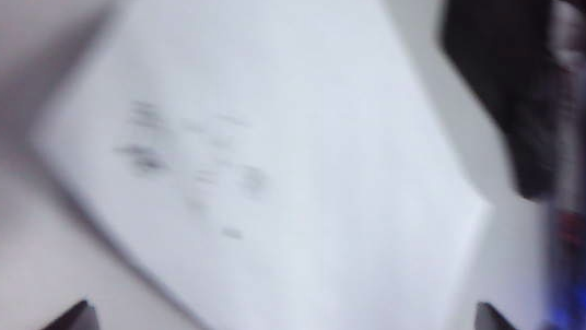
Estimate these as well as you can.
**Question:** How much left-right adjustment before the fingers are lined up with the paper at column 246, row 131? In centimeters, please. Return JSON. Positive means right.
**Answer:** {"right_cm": -2.8}

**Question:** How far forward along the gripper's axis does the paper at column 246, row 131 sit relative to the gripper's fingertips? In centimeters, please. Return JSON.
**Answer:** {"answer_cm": 11.3}

